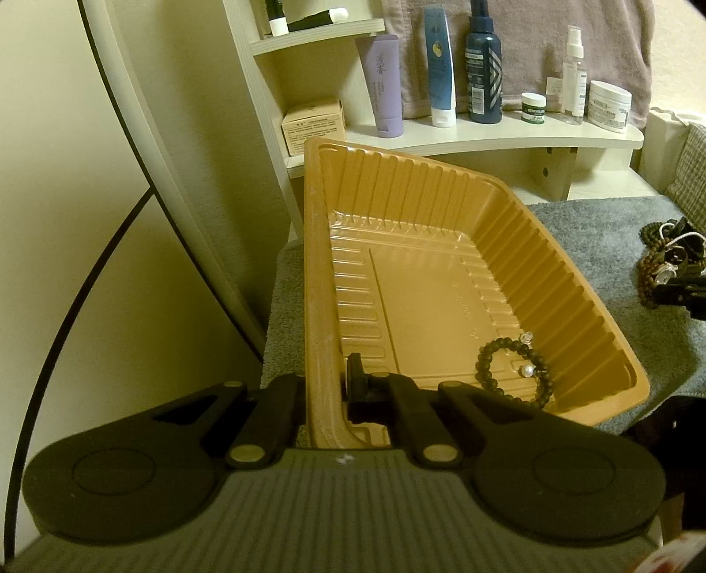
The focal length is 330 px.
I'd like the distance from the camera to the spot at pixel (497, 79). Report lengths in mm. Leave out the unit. 272
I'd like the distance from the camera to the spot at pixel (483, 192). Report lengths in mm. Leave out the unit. 303
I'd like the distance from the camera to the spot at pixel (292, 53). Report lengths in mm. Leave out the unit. 293
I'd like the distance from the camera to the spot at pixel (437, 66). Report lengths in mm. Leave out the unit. 272
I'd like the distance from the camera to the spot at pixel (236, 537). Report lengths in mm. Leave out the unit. 37
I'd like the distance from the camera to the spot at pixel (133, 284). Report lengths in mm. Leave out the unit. 292
